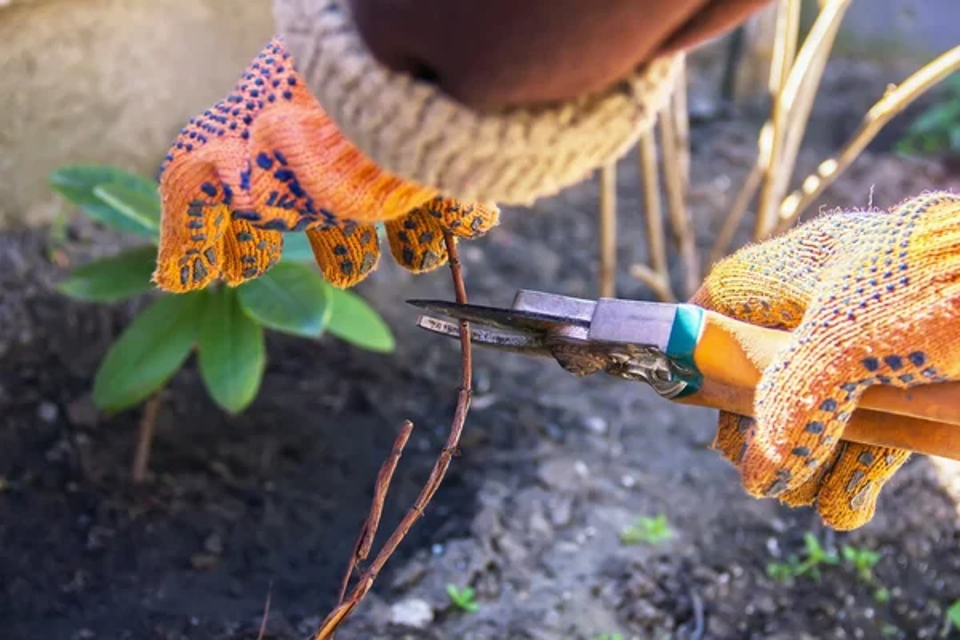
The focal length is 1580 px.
For this photo, is the orange knitted glove at (288, 191) or the small green sprout at (805, 565) closer to the camera?
Answer: orange knitted glove
Is the orange knitted glove at (288, 191)'s width bigger than 7 cm? Yes or no?
Answer: yes
How broad is the green leaf at (231, 352), in cm? Just the number.
Answer: 4.2
please estimate depth for the green leaf at (231, 352)
Give it in cm. Just the number.
Answer: 100.7
